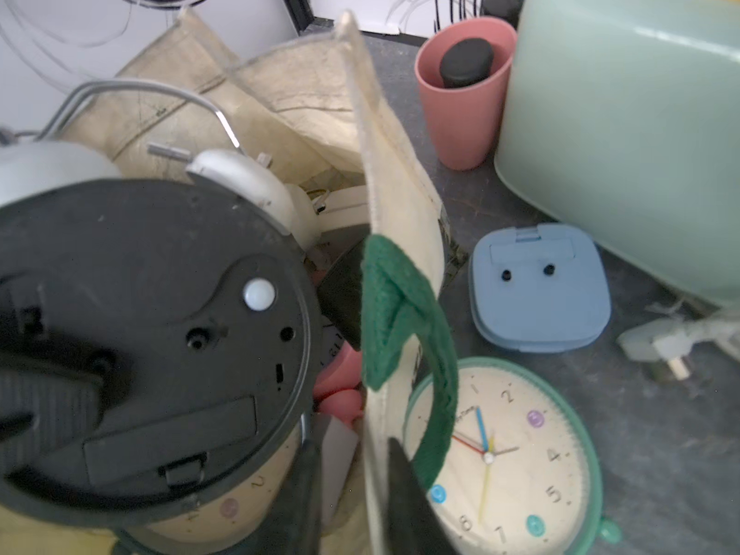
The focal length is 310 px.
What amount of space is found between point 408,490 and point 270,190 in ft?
0.337

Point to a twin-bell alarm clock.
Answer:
[144,312]

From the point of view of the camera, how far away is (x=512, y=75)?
22.9 cm

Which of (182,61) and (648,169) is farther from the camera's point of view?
(648,169)

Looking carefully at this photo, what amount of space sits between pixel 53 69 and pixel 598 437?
0.679m

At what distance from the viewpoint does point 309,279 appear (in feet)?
0.368

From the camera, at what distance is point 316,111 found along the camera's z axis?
14.6cm

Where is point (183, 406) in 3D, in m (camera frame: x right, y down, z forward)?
(-0.063, 0.041, 0.101)

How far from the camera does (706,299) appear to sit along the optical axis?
22.8 centimetres

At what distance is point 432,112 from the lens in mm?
280

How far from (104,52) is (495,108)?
50.4 centimetres

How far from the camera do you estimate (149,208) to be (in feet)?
0.304

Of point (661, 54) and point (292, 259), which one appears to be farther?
point (661, 54)

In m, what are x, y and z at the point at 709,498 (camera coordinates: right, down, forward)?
(0.212, 0.129, 0.210)

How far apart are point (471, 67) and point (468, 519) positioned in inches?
11.79

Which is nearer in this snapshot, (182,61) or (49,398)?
(49,398)

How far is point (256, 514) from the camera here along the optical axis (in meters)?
0.206

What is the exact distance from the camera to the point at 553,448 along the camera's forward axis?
8.12 inches
